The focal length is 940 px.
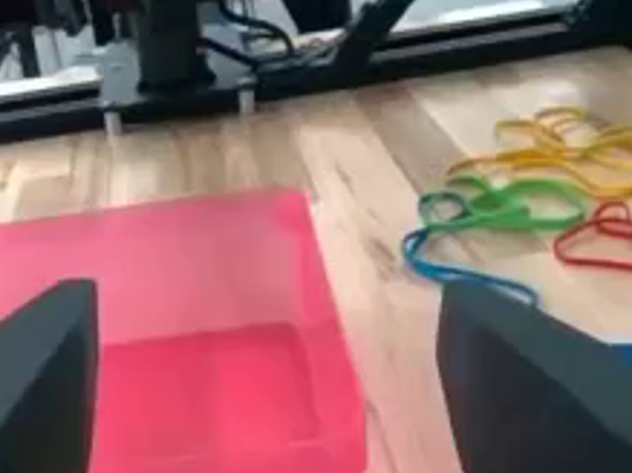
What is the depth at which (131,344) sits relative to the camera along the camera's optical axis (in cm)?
44.0

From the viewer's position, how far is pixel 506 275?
47.1 centimetres

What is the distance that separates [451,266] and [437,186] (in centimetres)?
9.8

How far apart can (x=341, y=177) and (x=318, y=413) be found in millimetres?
236

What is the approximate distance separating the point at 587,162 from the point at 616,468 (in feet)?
1.729

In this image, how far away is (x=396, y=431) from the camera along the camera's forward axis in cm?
37.2

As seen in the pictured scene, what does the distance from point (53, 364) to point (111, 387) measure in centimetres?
34.4

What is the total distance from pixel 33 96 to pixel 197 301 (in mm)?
413

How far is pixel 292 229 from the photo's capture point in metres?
0.434

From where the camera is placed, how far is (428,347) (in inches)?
16.64

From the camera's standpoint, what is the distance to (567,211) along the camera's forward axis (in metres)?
0.525

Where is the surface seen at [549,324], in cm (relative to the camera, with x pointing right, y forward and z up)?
(2.2, 9.5, -0.8)

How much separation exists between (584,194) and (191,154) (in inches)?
10.46

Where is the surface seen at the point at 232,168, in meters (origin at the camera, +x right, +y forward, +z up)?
(-0.058, 0.627, 0.046)

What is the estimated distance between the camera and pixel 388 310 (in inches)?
17.79

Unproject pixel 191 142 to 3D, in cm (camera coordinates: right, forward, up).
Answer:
(-9.3, 68.2, 6.9)

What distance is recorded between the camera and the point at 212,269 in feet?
1.460

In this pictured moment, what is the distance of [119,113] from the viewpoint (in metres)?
0.728
